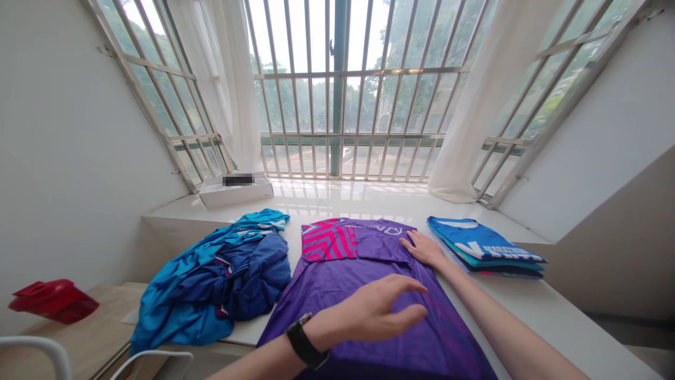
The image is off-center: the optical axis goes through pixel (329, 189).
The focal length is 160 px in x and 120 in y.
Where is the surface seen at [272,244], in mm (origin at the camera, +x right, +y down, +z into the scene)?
(-152, 197, 437)

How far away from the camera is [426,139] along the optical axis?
1.09 metres

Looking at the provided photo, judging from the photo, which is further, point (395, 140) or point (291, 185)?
point (291, 185)

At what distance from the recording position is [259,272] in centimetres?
35.6

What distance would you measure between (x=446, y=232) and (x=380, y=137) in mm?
842

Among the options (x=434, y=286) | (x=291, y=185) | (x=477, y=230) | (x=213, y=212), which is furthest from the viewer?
(x=291, y=185)

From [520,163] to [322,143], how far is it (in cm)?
103.4

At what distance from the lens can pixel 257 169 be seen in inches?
51.34

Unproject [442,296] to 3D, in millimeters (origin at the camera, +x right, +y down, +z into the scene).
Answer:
(248, 307, 354)

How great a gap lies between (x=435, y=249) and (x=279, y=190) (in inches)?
50.55

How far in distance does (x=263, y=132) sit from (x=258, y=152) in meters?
0.19

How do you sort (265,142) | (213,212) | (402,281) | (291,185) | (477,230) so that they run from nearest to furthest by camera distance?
(402,281) → (477,230) → (213,212) → (265,142) → (291,185)

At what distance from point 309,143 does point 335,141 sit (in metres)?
0.19

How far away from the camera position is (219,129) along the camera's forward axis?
114.9cm

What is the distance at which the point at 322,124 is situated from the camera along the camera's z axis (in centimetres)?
115.9

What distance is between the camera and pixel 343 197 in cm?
140.8

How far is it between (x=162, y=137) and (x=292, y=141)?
0.70 m

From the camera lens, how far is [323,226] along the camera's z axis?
1.987 feet

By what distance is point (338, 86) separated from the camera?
3.133 feet

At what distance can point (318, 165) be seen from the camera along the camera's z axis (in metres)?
1.25

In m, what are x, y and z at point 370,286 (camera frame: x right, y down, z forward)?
(0.063, 0.195, 0.247)

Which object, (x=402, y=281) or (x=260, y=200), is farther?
(x=260, y=200)
